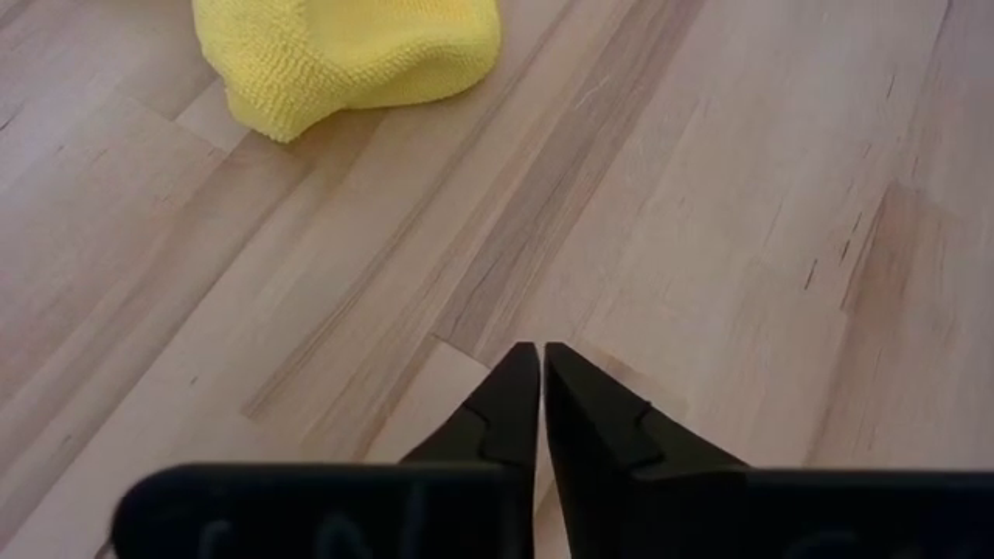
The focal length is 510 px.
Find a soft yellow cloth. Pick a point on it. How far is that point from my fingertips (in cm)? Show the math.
Where the fingertips would meet: at (547, 372), depth ≈ 11.0 cm
Soft yellow cloth: at (312, 56), depth ≈ 14.0 cm
Ahead = object depth - fingertip depth = 14.0 - 11.0 = 3.0 cm
Right of the fingertips ≈ -6.3 cm
Down from the fingertips ≈ -8.3 cm
Straight-line distance = √(ahead² + right² + down²) = √(3.0² + (-6.3)² + (-8.3)²) = 10.8 cm
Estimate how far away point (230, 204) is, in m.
0.169
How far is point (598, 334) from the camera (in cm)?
17.9
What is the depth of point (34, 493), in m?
0.139
